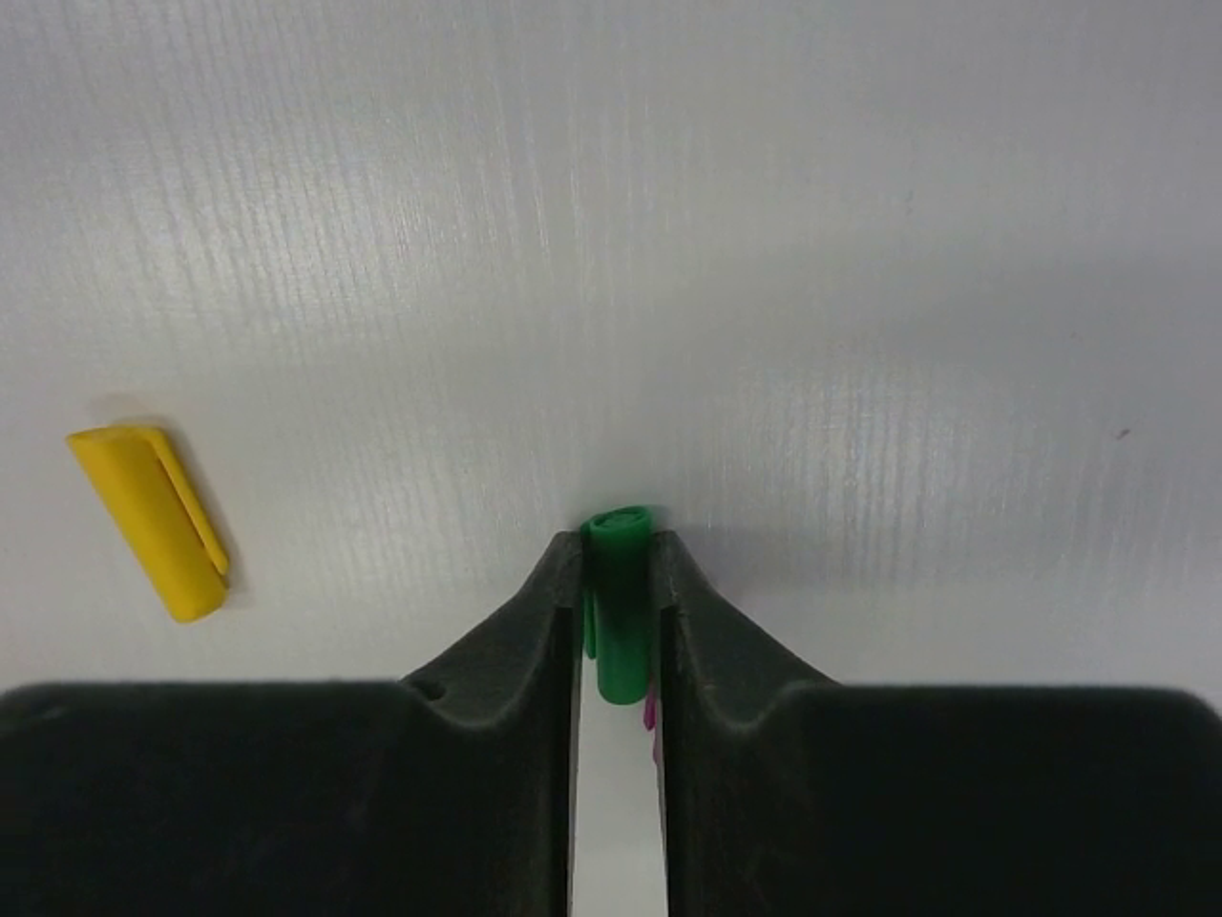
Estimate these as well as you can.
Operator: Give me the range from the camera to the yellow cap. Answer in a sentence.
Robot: The yellow cap has a depth from the camera of 14.0 centimeters.
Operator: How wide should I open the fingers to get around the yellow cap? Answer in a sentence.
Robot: The real-world width of the yellow cap is close to 1.5 centimeters.
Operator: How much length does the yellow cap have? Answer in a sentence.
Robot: The true length of the yellow cap, not its pixel size, is 4.0 centimeters.
